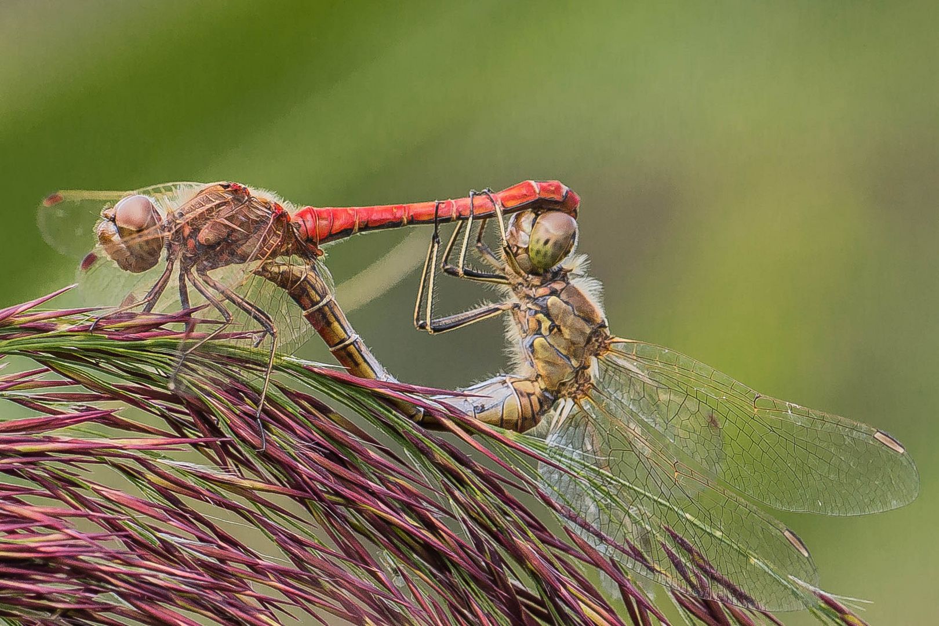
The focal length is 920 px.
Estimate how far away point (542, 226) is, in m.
0.07
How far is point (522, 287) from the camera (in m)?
0.08
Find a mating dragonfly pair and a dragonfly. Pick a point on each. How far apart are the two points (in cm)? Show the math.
Mating dragonfly pair: at (566, 372), depth ≈ 7.6 cm
Dragonfly: at (237, 248), depth ≈ 6.5 cm
Gap across the image ≈ 2.6 cm
Depth gap = 7.6 − 6.5 = 1.1 cm
Straight-line distance = √(gap across the image² + depth gap²) = √(2.6² + 1.1²) = 2.8 cm
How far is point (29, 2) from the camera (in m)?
0.10
